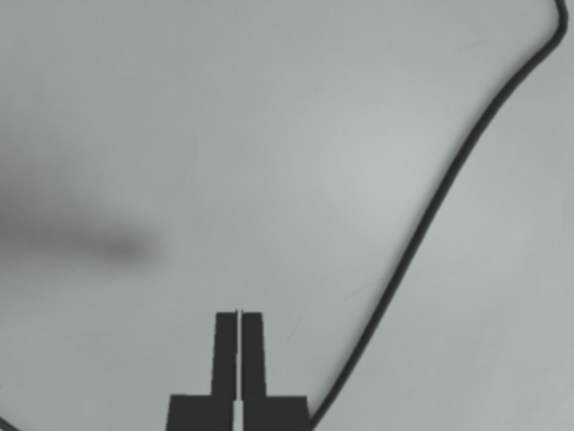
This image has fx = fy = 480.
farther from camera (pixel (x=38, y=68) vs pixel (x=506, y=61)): pixel (x=506, y=61)
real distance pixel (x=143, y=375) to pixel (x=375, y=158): 0.15 m
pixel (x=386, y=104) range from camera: 0.20 m
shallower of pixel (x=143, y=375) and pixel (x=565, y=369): pixel (x=143, y=375)
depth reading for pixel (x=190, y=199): 0.19 m
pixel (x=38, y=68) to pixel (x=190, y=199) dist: 0.08 m
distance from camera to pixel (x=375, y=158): 0.21 m
